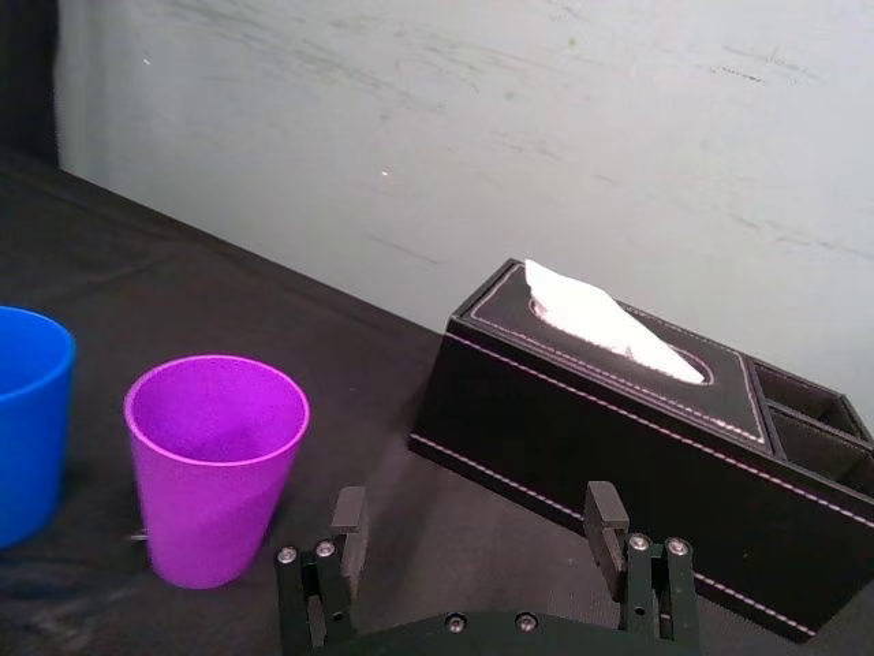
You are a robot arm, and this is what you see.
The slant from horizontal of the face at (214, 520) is 83 degrees.
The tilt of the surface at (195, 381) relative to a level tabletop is 85 degrees.
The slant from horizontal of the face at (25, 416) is 84 degrees.
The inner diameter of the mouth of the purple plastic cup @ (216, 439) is 0.060 m.
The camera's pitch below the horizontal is 28 degrees.
